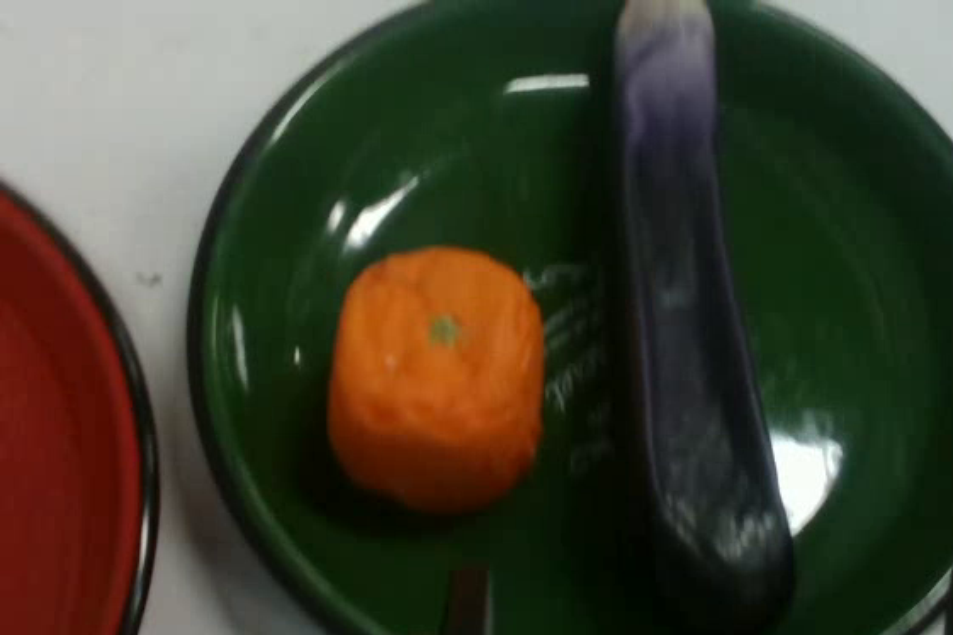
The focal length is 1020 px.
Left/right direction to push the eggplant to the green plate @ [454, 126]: left.
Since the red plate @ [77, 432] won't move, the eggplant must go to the left in the image to meet it.
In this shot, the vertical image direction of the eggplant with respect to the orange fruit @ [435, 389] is down.
